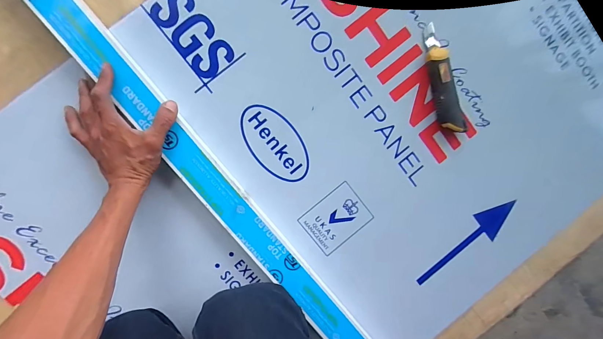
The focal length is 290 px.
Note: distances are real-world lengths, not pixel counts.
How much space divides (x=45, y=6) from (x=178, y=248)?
1.125ft

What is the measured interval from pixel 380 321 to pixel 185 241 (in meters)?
0.449

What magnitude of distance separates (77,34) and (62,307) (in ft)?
1.028

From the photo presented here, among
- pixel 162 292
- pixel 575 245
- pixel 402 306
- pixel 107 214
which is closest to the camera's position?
pixel 107 214

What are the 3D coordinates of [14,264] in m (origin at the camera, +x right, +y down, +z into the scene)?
(-0.382, 0.126, 0.389)

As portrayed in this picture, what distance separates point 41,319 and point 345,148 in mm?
373

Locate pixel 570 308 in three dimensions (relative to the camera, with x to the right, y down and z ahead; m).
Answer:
(0.454, 0.234, 0.493)

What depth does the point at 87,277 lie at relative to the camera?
26.1 centimetres

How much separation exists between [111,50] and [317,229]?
1.188 feet

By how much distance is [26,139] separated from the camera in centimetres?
38.2

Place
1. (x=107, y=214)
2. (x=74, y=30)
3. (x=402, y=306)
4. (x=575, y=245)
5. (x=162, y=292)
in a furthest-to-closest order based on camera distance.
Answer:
(x=402, y=306) → (x=575, y=245) → (x=162, y=292) → (x=74, y=30) → (x=107, y=214)

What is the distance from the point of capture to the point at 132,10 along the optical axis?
38.5 centimetres

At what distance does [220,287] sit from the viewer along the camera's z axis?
1.401ft

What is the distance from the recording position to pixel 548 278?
481mm

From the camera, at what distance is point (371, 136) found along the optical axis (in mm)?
439

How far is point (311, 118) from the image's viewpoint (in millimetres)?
433

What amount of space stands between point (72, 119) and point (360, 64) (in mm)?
395

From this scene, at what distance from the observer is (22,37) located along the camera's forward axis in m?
0.377

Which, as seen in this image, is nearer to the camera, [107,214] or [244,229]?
[107,214]

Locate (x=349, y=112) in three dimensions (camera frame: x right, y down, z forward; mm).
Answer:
(71, -84, 432)

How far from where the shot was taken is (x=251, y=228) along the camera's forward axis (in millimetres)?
402

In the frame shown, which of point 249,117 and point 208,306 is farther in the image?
point 249,117

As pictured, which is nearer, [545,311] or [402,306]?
[545,311]
